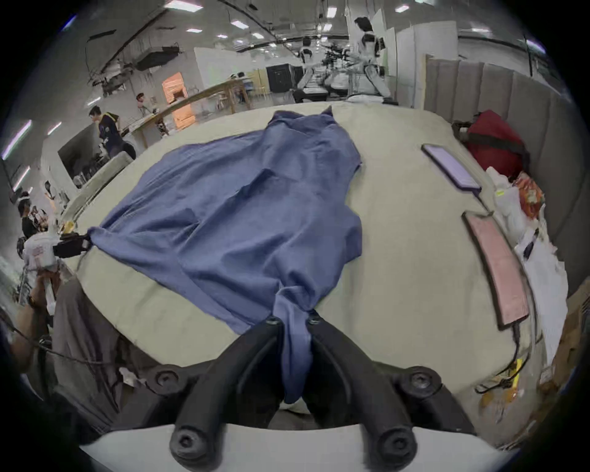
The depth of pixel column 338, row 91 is 327.5 centimetres.
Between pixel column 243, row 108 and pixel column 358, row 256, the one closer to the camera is pixel column 358, row 256.
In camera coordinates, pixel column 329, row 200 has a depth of 20.5 centimetres.
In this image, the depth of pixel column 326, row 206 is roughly 19.8 centimetres.
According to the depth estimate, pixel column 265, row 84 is 529.1 centimetres from the camera.
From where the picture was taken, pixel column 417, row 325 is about 10.7 centimetres away.
